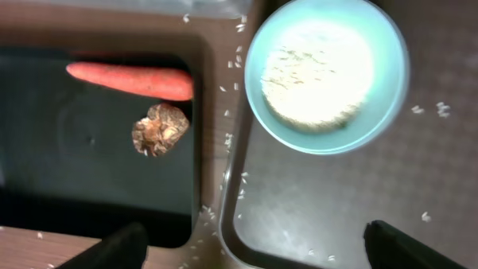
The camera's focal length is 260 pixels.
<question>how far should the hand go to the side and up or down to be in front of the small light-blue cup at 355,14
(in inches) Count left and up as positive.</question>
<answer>[-3.0, 2.9]</answer>
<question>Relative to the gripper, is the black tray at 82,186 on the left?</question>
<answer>Yes</answer>
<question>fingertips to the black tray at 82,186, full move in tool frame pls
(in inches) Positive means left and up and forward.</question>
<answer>[7.9, -4.1, 6.8]</answer>
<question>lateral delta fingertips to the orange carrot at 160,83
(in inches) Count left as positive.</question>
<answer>3.4</answer>
